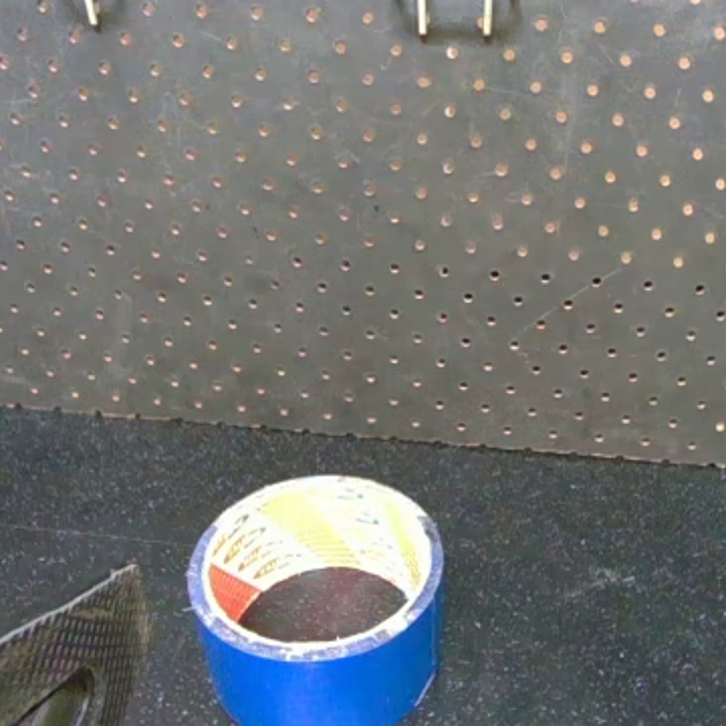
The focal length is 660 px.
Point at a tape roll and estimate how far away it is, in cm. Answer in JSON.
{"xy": [319, 525], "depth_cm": 27.7}
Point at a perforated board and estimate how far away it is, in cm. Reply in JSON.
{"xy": [676, 230], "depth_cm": 31.4}
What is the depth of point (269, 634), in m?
0.268
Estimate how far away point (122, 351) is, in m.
0.379
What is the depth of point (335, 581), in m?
0.289
